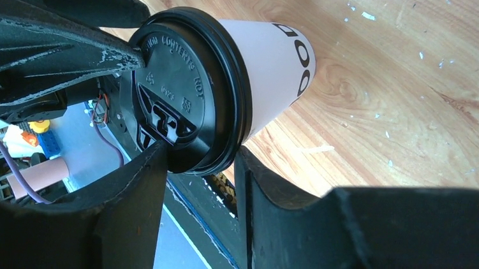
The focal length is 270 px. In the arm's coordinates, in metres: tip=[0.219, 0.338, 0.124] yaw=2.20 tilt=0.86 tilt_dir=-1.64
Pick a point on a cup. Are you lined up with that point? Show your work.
Cup: pixel (228, 71)
Going straight down, the gripper lands at: (200, 147)
Offset right in the image ~ 0.022 m
Offset up in the image ~ 0.046 m
Image right, in the arm's axes = (cos(yaw), sin(yaw)) = (cos(2.20), sin(2.20)) = (-0.589, 0.808)
Image up, in the arm's axes = (-sin(yaw), cos(yaw)) = (-0.808, -0.589)
Move = offset right * image right + offset up * image up = 0.022 * (-0.589, 0.808) + 0.046 * (-0.808, -0.589) = (-0.050, -0.009) m
Target = tip + move = (0.219, 0.338) + (-0.050, -0.009) = (0.169, 0.329) m
Length of the move = sqrt((-0.050)**2 + (-0.009)**2) = 0.051 m
Lined up (within 0.02 m)? 0.051 >= 0.02, so no
